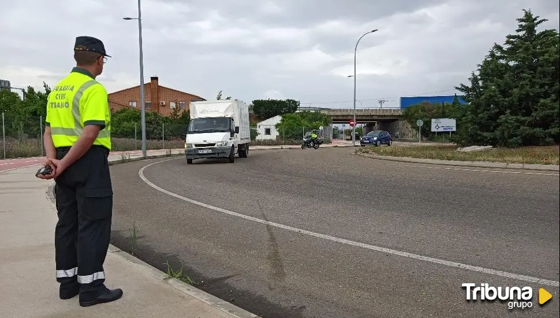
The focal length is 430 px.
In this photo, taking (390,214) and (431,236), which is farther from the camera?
(390,214)

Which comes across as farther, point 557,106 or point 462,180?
point 462,180

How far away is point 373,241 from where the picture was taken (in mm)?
5332

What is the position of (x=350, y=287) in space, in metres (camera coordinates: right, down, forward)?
(0.64, 1.16, 3.88)

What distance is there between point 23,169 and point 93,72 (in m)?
14.5

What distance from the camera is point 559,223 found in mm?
1146

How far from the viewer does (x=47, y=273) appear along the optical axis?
3994 millimetres

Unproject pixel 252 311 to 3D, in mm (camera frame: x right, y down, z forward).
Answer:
(-224, 1220, 3424)

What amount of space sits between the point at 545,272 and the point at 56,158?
4327 millimetres

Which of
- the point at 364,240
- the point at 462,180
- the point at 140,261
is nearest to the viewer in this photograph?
the point at 140,261

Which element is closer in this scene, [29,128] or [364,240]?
[364,240]

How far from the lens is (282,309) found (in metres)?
3.49

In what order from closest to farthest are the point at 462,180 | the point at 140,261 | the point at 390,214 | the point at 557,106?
1. the point at 557,106
2. the point at 140,261
3. the point at 390,214
4. the point at 462,180

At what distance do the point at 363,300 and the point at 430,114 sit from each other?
70.6 meters

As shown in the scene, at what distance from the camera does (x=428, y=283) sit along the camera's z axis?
3.88 metres

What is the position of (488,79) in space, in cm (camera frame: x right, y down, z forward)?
(236, -90, 484)

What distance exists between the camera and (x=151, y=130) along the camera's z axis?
39.1m

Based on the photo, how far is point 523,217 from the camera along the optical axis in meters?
6.45

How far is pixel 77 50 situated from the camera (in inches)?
130

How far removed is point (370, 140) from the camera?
39281 millimetres

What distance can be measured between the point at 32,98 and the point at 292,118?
3907cm

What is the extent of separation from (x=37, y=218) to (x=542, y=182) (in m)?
10.2

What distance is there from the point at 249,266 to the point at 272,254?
1.37 ft
